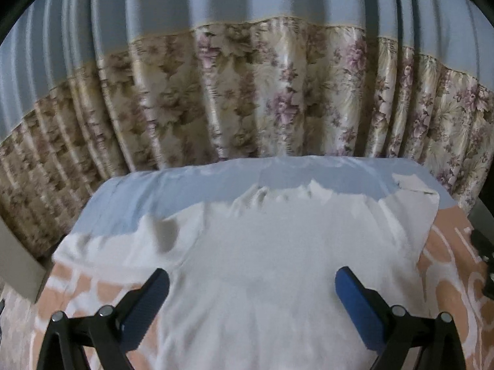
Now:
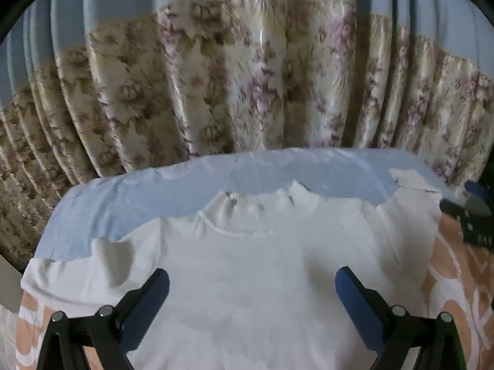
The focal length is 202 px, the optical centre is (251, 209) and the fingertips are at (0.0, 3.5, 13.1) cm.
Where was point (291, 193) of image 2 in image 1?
[310, 188]
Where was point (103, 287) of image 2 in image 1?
[150, 254]
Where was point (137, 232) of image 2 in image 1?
[182, 213]
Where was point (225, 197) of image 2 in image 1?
[257, 189]
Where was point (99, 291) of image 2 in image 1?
[145, 257]
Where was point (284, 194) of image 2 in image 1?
[304, 189]
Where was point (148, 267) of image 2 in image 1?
[192, 240]
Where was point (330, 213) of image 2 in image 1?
[340, 204]
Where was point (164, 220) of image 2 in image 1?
[207, 204]
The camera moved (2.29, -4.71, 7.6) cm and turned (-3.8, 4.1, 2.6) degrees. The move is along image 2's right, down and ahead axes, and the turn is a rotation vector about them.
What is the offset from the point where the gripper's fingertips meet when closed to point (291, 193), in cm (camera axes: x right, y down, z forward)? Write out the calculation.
Match in image 1: (310, 188)
Lens distortion: small
Without the rotation = (310, 188) rotated by (3.8, -4.1, -2.6) degrees = (294, 173)
Parallax in y = 173 − 193 = -20 px
Pixels from centre = 173 − 209 = -36 px
Depth = (focal length × move down − pixels from centre × move ahead) / parallax = (202 × (-4.71) − (-36) × 7.6) / (-20) = (-951.42 − (-273.6)) / (-20) = -677.82 / (-20) = 33.9 cm
Right of the camera ≈ 6.9 cm
Down from the camera ≈ -2.9 cm
Offset = (right, down, depth) − fingertips = (6.9, -2.9, 33.9) − (0.0, 3.5, 13.1) = (6.9, -6.4, 20.8) cm
Between the fingers? no
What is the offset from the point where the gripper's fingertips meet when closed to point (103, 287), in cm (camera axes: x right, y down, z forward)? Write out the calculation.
Match in image 1: (150, 254)
Lens distortion: too large to triangulate
Depth ≈ 20.3 cm
Right of the camera ≈ -19.9 cm
Down from the camera ≈ 10.5 cm
Offset = (right, down, depth) − fingertips = (-19.9, 10.5, 20.3) − (0.0, 3.5, 13.1) = (-19.9, 7.0, 7.2) cm
Between the fingers? no
